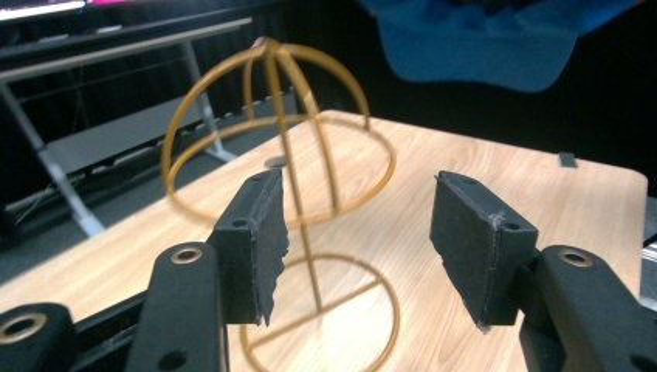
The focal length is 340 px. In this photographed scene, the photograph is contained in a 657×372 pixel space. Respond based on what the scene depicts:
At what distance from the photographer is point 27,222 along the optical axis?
1617 millimetres

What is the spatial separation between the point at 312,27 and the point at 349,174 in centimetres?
116.6

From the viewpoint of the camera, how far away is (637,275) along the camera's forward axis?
1.115 feet

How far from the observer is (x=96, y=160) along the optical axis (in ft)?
5.174

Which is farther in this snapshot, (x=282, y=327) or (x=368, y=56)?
(x=368, y=56)

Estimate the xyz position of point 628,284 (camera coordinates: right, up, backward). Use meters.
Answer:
(0.297, -0.097, -0.332)

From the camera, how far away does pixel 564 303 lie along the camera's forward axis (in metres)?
0.057

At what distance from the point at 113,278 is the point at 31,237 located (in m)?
1.537

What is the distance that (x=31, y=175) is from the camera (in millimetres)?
1691

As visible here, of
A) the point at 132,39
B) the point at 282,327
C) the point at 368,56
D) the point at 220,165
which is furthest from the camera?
the point at 220,165

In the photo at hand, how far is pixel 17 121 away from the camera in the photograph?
1281 mm

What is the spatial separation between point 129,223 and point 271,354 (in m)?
0.333

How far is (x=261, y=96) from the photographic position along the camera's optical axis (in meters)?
2.730

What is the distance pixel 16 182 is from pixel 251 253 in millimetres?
2197

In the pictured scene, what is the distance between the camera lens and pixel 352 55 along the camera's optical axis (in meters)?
1.458

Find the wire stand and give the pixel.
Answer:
(295, 192)

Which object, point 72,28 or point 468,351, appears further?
point 72,28

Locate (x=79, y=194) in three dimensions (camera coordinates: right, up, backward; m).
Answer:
(-1.329, -0.043, -1.782)
